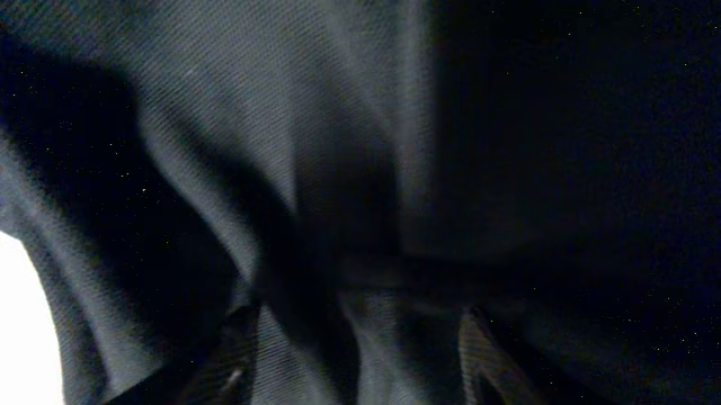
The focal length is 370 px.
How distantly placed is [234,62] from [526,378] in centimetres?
8.3

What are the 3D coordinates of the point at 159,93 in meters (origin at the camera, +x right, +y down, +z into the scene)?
(-0.043, -0.024, 0.080)

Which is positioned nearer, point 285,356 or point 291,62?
point 291,62

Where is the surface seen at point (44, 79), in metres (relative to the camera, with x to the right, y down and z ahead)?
(-0.065, -0.025, 0.075)

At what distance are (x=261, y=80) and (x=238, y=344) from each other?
59 millimetres

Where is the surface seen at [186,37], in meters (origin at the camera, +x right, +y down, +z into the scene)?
(-0.036, -0.034, 0.076)

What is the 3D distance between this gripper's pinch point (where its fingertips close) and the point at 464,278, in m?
0.032

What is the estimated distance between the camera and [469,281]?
0.313 ft

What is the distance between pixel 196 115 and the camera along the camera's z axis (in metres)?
0.082

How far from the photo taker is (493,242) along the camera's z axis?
92 millimetres

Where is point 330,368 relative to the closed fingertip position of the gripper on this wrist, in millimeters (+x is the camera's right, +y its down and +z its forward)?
(-7, 14, 11)

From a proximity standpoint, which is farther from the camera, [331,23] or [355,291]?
[355,291]

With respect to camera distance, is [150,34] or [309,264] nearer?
[150,34]

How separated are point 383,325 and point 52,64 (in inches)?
3.84

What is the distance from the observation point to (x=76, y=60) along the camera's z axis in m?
0.075

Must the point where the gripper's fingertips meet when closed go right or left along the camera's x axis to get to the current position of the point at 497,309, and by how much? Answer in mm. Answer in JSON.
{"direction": "right", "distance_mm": 38}

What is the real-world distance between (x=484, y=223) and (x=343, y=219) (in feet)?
0.116

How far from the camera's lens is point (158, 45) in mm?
76

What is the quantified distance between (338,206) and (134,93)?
52mm

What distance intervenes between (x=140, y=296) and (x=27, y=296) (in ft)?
0.145

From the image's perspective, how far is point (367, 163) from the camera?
0.089 metres

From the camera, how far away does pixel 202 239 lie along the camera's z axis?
9.5cm

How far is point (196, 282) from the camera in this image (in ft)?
0.315

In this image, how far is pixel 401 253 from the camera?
94mm
